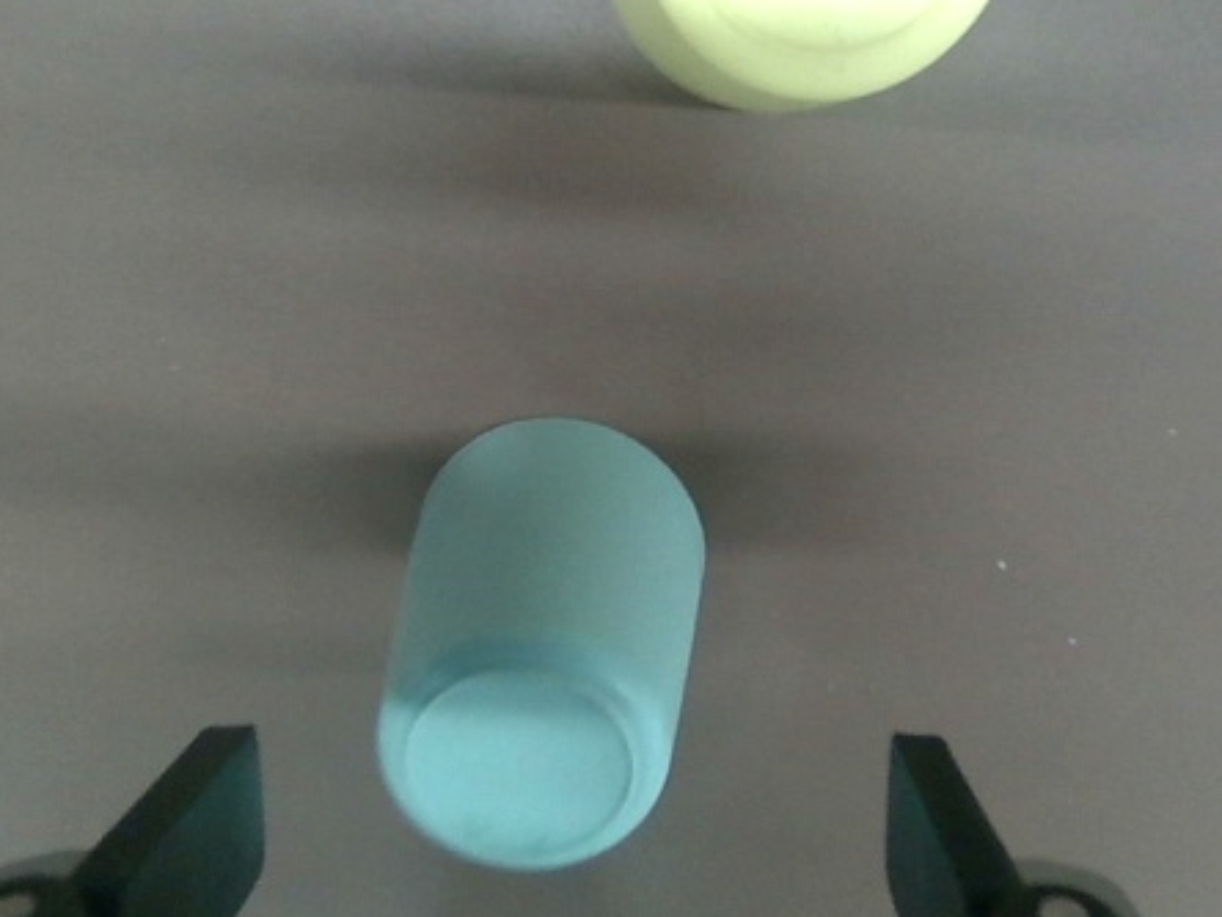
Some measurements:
> What does the light blue cup measure across in centimetres? Roughly is fine.
6
> What's the real length of the light blue cup, longest dimension in centimetres? Roughly is fine.
10
> Can you tell how far the light blue cup is from the camera in centimetres? Roughly is fine.
19
